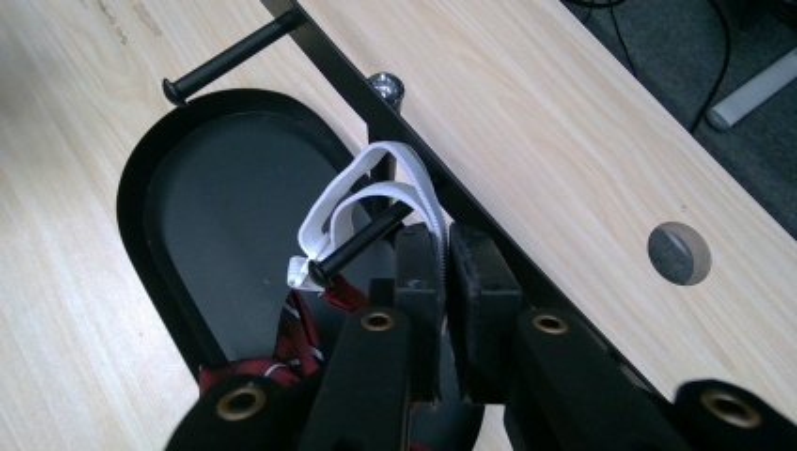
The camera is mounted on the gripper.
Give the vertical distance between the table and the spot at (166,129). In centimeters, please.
2.0cm
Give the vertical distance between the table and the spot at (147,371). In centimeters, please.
0.0cm
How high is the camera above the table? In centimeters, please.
28.7cm
